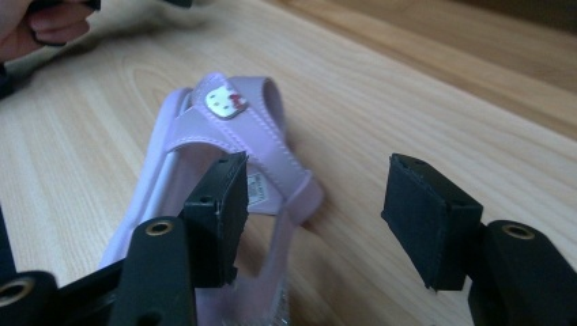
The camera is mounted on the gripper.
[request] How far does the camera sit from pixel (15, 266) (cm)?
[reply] about 17 cm
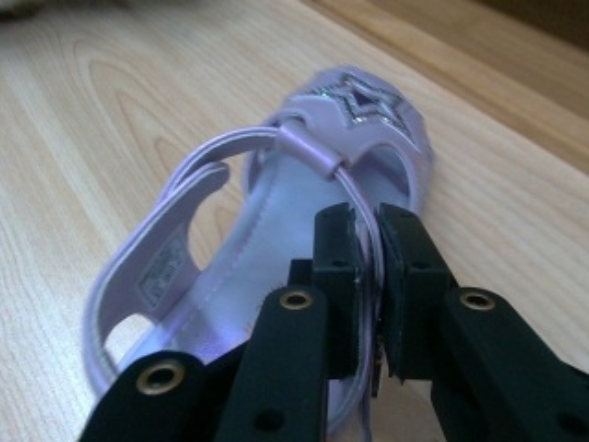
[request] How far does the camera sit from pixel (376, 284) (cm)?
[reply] about 9 cm
